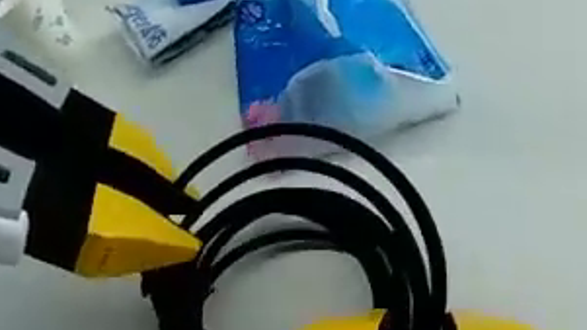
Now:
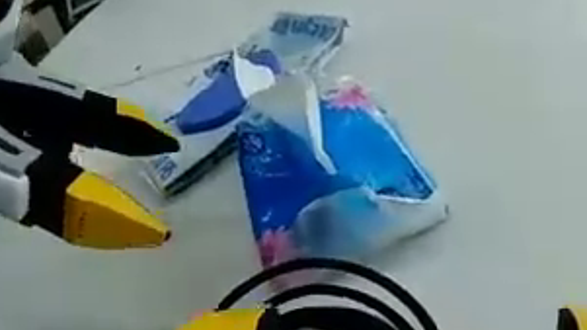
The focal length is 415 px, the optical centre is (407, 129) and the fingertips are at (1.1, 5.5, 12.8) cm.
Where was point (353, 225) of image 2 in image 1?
[353, 98]
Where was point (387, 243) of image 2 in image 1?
[388, 126]
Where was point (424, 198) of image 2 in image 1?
[435, 79]
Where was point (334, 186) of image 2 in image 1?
[336, 50]
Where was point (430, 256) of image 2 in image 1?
[433, 147]
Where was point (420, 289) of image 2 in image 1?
[420, 180]
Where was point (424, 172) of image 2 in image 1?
[436, 55]
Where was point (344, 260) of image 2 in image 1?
[339, 131]
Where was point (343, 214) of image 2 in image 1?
[343, 84]
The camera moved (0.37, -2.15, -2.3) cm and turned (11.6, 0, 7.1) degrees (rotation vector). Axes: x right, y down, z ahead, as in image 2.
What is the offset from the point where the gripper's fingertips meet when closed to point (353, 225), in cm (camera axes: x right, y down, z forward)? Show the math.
Match in image 1: (353, 98)
Lens distortion: small
With the camera's turn undone = (353, 98) rotated by (-11.6, 0, -7.1) degrees = (354, 189)
Parallax in y = 189 - 225 = -36 px
Pixels from centre = 189 - 129 = 60 px
Depth = (focal length × move down - pixels from centre × move ahead) / parallax = (415 × (-2.15) - 60 × (-2.3)) / (-36) = (-892.25 - (-138)) / (-36) = -754.25 / (-36) = 21.0 cm
Right of the camera = (x - centre x) × depth / focal length = (353 - 407) × 21.0 / 415 = -2.7 cm
Down from the camera = (y - centre y) × depth / focal length = (225 - 129) × 21.0 / 415 = 4.9 cm
From the fingertips = (right, down, depth) - fingertips = (-2.7, 4.9, 21.0) - (1.1, 5.5, 12.8) = (-3.8, -0.6, 8.2) cm
Between the fingers? no
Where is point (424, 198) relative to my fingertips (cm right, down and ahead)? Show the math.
Match in image 1: (435, 79)
Lens distortion: small
With the camera's turn undone = (435, 79) rotated by (-11.6, 0, -7.1) degrees = (434, 160)
Parallax in y = 160 - 198 = -38 px
Pixels from centre = 160 - 129 = 31 px
Depth = (focal length × move down - pixels from centre × move ahead) / parallax = (415 × (-2.15) - 31 × (-2.3)) / (-38) = (-892.25 - (-71.3)) / (-38) = -820.95 / (-38) = 21.6 cm
Right of the camera = (x - centre x) × depth / focal length = (424 - 407) × 21.6 / 415 = 0.9 cm
Down from the camera = (y - centre y) × depth / focal length = (198 - 129) × 21.6 / 415 = 3.6 cm
From the fingertips = (right, down, depth) - fingertips = (0.9, 3.6, 21.6) - (1.1, 5.5, 12.8) = (-0.2, -1.9, 8.8) cm
Between the fingers? no
